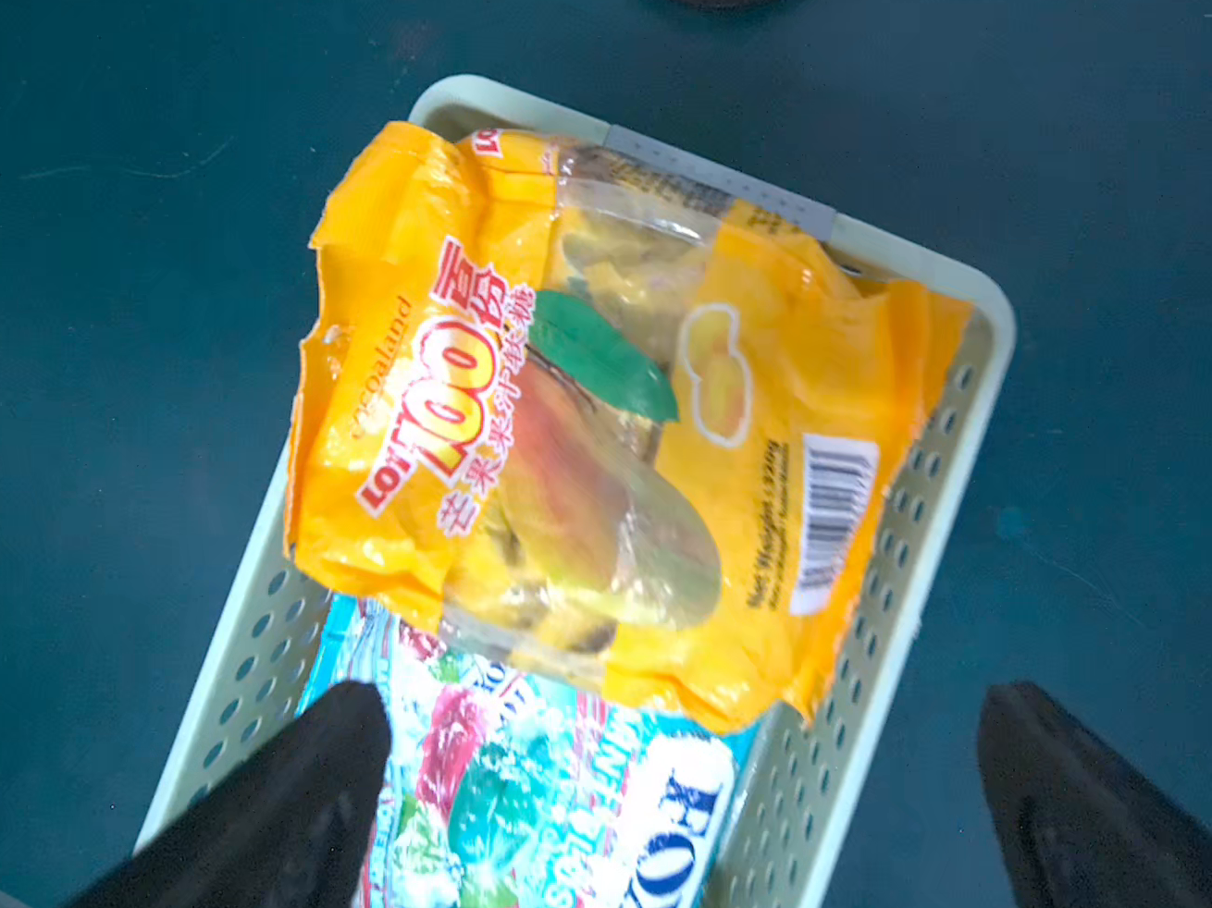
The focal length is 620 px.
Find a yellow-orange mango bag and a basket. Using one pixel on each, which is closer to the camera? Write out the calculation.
Yellow-orange mango bag: pixel (612, 405), depth ≈ 16.5 cm
Basket: pixel (804, 779), depth ≈ 22.0 cm
Comparison: 16.5 < 22.0
Closer: yellow-orange mango bag
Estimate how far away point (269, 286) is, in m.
0.298
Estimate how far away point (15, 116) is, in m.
0.310
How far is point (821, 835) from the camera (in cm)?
19.6
